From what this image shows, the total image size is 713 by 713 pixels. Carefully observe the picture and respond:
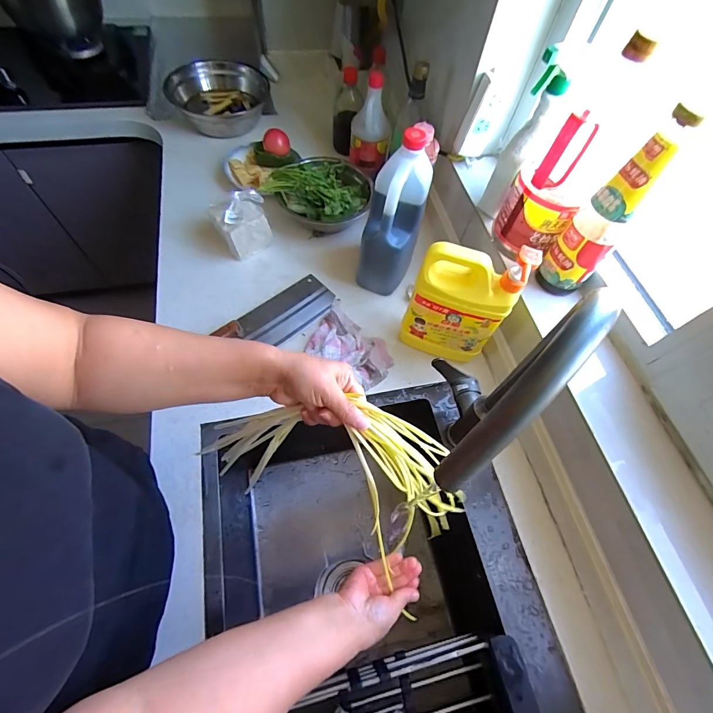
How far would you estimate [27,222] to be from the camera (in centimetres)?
123.8

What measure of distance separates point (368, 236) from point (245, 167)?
1.469ft

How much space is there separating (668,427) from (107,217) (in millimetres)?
1639

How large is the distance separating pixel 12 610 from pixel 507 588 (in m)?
0.544

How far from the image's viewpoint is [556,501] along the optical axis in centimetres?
57.4

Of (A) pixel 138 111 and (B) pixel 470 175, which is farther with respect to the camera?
(A) pixel 138 111

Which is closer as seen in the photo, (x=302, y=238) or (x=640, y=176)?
(x=640, y=176)

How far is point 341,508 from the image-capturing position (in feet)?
2.462

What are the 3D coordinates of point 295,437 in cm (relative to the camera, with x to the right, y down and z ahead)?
(-12.8, 17.1, 77.9)

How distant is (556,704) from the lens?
0.467 metres

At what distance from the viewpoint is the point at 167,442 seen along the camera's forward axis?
57.1cm

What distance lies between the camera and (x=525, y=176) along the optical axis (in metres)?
0.538

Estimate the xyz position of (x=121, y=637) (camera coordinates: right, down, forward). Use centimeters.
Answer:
(-21.9, 26.2, 34.4)

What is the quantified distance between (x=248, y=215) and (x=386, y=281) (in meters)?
0.287

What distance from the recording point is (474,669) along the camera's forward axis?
0.538m

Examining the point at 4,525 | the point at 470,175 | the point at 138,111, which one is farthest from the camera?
the point at 138,111

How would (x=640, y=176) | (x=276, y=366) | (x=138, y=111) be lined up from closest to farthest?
1. (x=276, y=366)
2. (x=640, y=176)
3. (x=138, y=111)

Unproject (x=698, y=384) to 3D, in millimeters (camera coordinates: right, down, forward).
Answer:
(413, 34, 446)

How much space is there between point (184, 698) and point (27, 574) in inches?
6.91

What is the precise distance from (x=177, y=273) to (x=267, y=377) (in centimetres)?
51.3

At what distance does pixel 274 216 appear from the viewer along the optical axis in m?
0.794

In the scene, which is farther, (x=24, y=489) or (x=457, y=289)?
(x=457, y=289)

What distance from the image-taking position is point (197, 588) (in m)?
0.501
